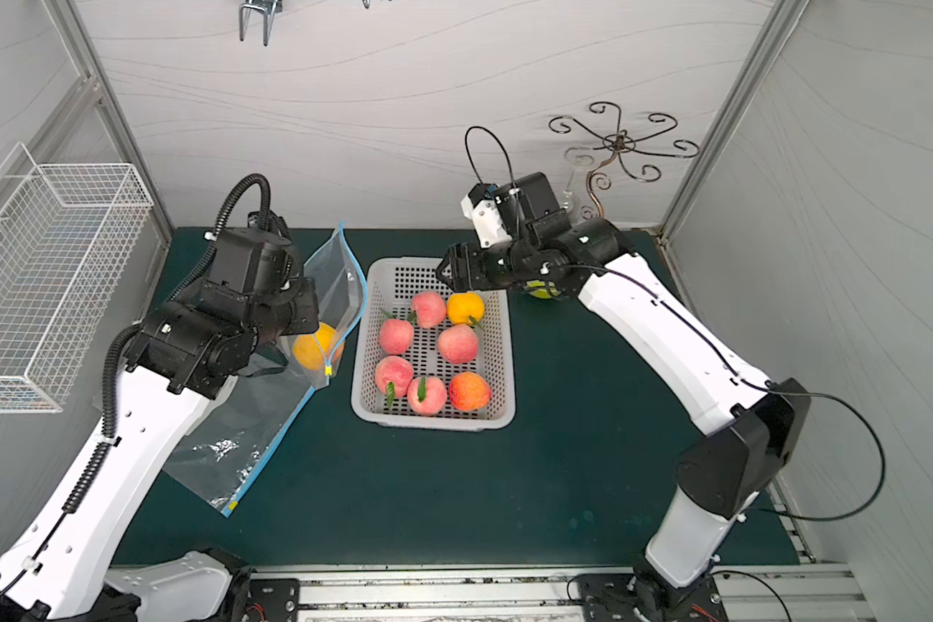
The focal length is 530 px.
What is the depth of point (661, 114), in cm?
97.8
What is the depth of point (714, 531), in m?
0.543
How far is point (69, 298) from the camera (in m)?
0.617
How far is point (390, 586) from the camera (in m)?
0.778
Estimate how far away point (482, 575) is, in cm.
78.4
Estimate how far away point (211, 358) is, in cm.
44.4
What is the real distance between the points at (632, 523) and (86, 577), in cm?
76.0
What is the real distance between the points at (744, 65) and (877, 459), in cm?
78.6
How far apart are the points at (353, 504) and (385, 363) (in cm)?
23.7
